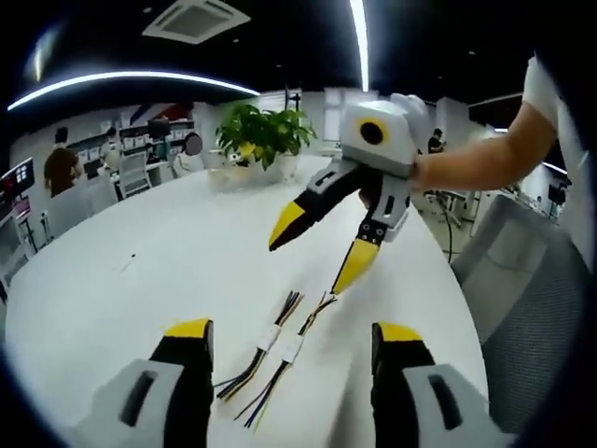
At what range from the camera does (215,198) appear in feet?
1.961

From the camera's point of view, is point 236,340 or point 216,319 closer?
point 236,340

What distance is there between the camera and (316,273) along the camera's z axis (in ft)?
0.912

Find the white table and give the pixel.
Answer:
(121, 289)

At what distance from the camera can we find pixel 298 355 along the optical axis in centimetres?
16.4

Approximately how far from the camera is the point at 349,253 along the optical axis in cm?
15.6

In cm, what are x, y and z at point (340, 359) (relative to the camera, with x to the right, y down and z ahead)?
(4.3, 12.3, 15.8)

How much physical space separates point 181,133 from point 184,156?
4.062 m

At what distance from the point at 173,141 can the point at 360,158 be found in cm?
602.5

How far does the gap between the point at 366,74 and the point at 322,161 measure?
350.3cm

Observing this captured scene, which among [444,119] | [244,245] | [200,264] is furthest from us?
[444,119]

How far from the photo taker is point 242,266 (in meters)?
0.289

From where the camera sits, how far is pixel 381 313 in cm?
20.9

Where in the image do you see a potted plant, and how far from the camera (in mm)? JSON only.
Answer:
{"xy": [261, 135], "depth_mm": 611}

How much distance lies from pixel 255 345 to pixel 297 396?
0.068 m

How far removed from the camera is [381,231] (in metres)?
0.157

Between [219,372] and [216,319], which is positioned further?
[216,319]

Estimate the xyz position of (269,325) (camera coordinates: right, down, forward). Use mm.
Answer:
(-29, 101, 197)

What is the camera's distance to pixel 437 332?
0.168 metres
